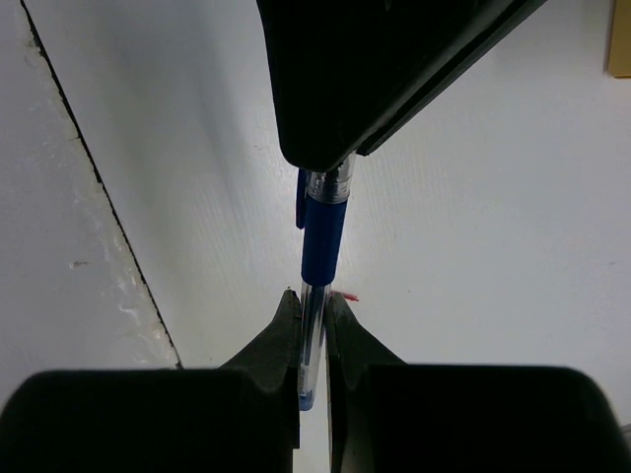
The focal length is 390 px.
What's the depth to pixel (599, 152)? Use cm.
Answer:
38.4 cm.
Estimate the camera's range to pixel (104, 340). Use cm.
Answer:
35.1 cm.
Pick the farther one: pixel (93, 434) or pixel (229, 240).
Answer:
Pixel (229, 240).
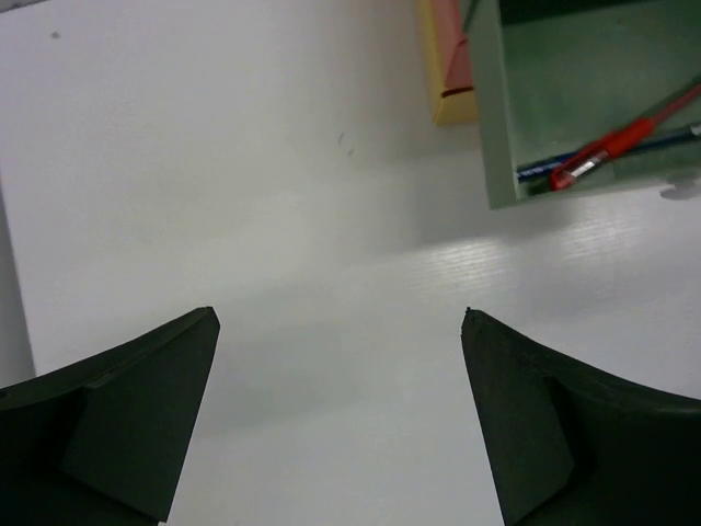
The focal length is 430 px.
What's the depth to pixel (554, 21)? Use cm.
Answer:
24.8 cm.
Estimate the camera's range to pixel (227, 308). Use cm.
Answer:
41.2 cm.
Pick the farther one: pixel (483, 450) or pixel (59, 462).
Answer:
Pixel (483, 450).
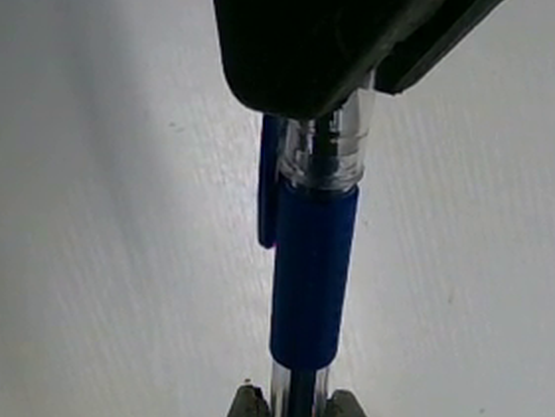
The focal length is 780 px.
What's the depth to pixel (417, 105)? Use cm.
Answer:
35.0 cm.
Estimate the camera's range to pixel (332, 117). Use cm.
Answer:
9.3 cm.
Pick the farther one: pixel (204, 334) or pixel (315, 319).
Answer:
Pixel (204, 334).
